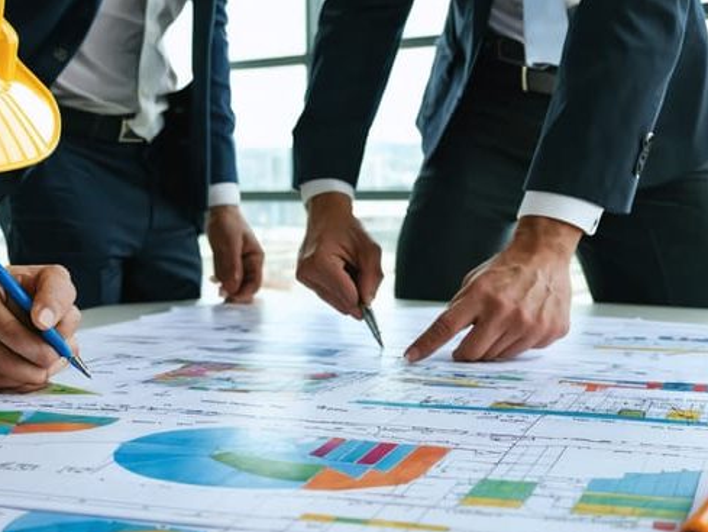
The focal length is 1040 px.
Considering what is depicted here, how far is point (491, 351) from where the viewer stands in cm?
125

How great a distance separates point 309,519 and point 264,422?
27 centimetres

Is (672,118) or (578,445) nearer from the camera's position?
(578,445)

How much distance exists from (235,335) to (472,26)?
2.30 ft

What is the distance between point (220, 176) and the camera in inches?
82.1

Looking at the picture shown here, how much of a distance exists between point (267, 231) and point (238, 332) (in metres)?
4.53

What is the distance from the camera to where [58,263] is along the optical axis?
1.93m

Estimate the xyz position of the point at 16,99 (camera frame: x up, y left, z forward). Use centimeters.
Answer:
(15, 31, 95)

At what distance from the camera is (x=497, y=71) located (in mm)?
1867

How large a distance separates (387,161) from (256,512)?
16.1 feet

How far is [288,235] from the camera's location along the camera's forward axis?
6.02 metres

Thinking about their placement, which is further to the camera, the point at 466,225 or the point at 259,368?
the point at 466,225

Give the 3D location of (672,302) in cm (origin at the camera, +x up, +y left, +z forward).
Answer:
(-6, -57, 185)

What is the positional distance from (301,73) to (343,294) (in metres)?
4.30

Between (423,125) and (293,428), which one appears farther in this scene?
(423,125)

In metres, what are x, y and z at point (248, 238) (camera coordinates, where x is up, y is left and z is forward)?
(0.05, 0.20, 1.94)

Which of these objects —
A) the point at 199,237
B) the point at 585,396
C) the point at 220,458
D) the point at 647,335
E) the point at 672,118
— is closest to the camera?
the point at 220,458

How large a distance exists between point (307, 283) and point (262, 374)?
502 mm

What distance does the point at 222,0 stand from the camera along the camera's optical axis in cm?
219

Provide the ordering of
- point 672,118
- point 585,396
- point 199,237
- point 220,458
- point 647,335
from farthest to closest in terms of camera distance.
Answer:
point 199,237
point 672,118
point 647,335
point 585,396
point 220,458

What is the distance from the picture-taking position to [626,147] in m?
1.44

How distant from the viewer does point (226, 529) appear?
651mm

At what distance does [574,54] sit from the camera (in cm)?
147
